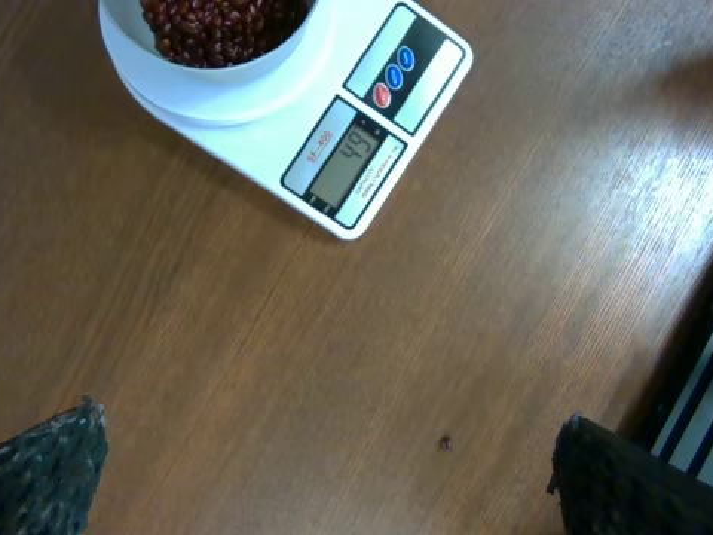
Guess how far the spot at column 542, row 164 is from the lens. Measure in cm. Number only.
33.4
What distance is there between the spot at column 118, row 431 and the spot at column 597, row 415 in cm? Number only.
31.9
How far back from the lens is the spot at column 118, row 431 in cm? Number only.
30.9
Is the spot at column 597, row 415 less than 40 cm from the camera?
yes
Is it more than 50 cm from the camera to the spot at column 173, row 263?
no
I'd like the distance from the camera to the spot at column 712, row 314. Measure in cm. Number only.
32.4
